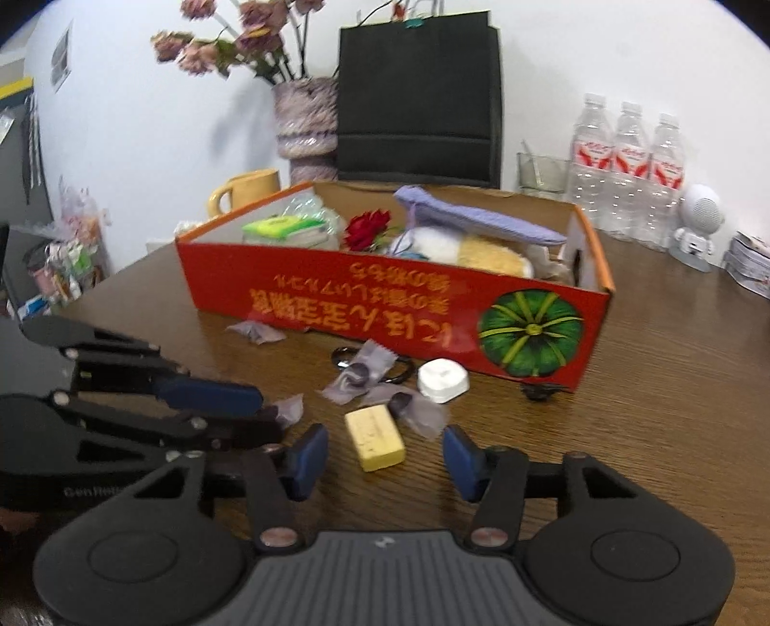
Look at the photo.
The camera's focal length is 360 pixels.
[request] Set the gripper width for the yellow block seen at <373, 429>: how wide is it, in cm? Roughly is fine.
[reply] 2
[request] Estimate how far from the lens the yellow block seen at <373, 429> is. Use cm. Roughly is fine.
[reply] 17
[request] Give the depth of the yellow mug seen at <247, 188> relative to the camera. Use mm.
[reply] 520
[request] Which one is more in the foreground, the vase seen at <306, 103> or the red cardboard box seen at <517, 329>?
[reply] red cardboard box
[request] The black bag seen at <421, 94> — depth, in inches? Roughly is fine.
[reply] 17
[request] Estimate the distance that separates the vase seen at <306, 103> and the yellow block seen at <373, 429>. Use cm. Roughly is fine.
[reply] 56
